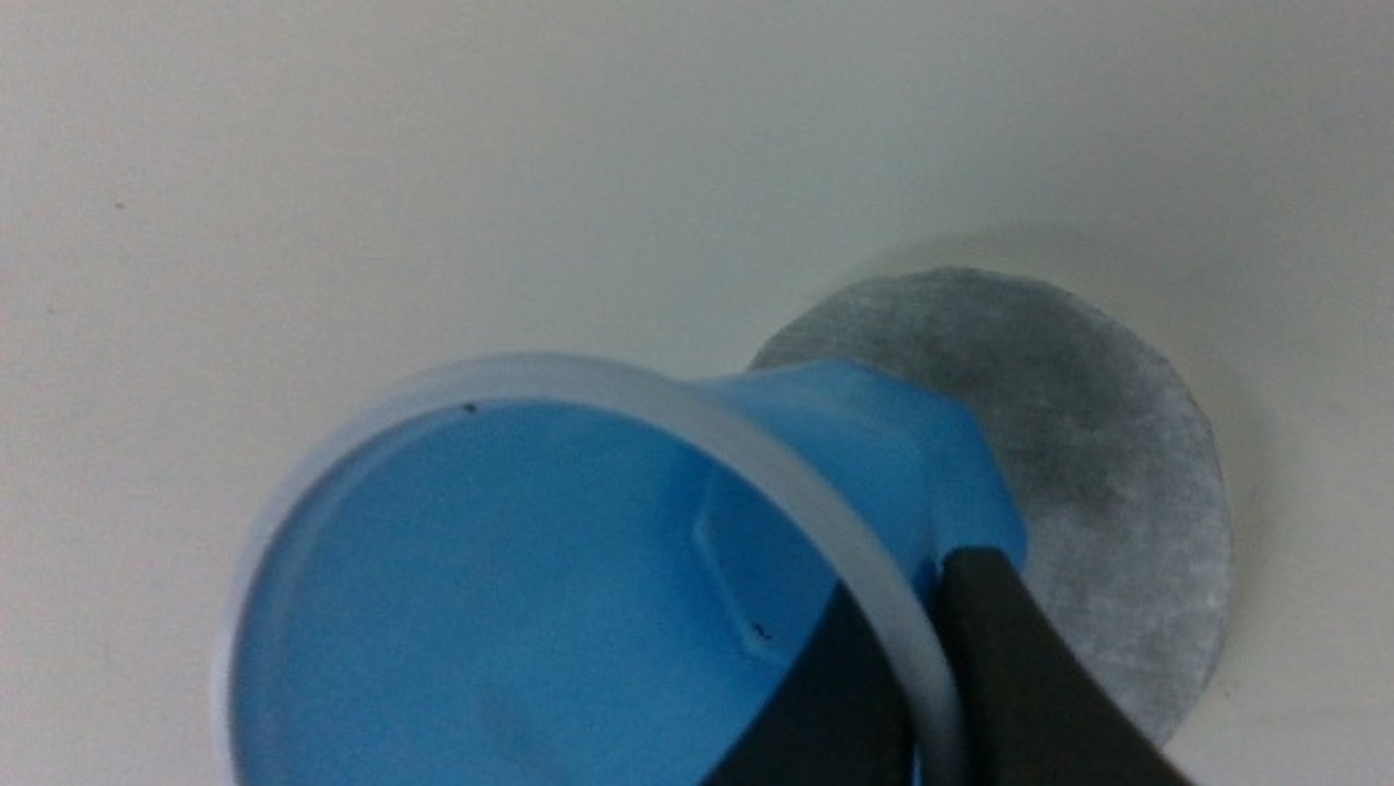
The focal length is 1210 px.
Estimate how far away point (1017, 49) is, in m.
0.207
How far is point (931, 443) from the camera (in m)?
0.190
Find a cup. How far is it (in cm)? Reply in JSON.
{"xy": [537, 596], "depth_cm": 14.9}
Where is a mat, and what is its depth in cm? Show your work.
Position in the image: (1100, 435)
Edges: (868, 280), (1226, 611)
Span in pixels = √((1226 - 868)² + (611 - 280)²) = 488 px
Real span ≈ 7.7 cm
Depth = focal length × real span / span in pixels = 1210 × 7.7 / 488 = 19.1 cm
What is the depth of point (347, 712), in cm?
13.8
